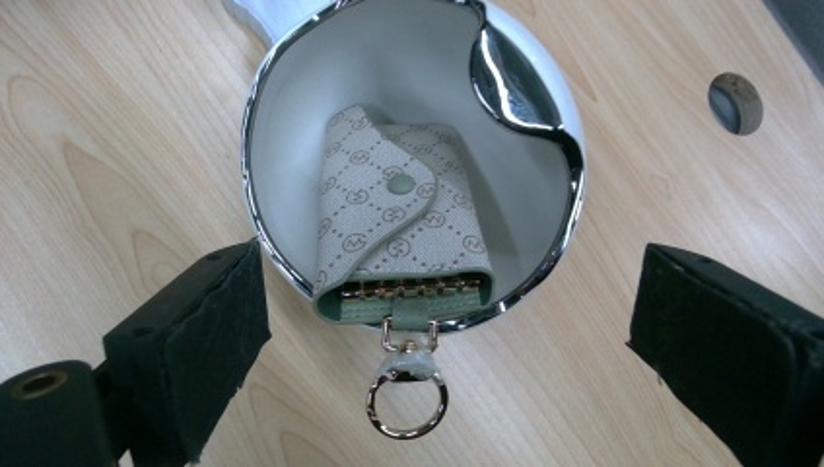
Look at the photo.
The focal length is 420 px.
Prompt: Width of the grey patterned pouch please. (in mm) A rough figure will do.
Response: ~59 millimetres

